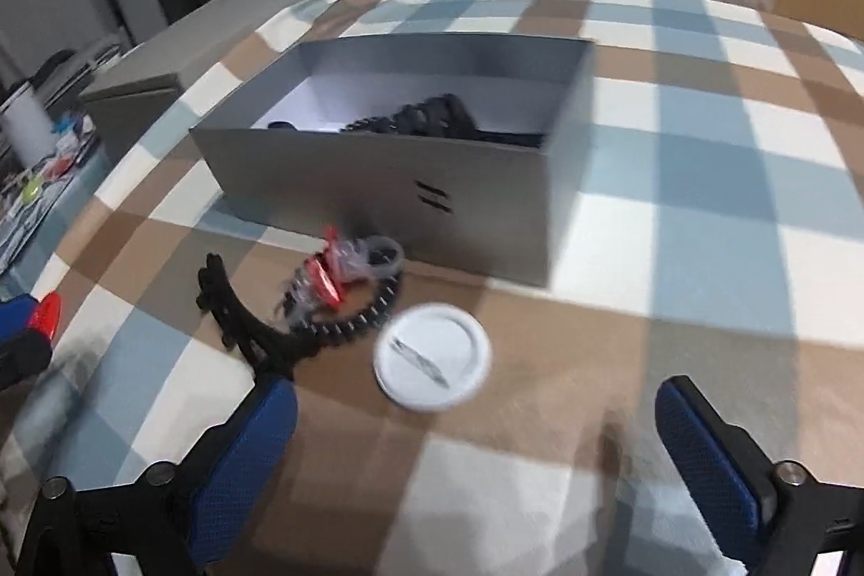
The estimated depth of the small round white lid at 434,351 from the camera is 15 centimetres.
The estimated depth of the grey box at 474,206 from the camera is 15 centimetres.
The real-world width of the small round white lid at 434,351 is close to 4 centimetres.
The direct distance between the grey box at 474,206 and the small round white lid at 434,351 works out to 5 centimetres.
